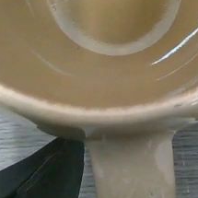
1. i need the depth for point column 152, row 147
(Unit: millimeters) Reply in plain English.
The distance from the camera to point column 152, row 147 is 78 mm.
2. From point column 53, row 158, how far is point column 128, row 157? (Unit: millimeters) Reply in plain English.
Going straight from point column 53, row 158 to point column 128, row 157 covers 40 mm.
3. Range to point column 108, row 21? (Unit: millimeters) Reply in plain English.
Measured from the camera, point column 108, row 21 is 149 mm away.
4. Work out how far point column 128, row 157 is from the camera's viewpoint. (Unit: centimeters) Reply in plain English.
The distance from the camera to point column 128, row 157 is 7.9 cm.
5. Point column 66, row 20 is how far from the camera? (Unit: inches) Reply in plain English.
The camera is separated from point column 66, row 20 by 5.8 in.
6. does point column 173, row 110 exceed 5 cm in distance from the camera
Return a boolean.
true
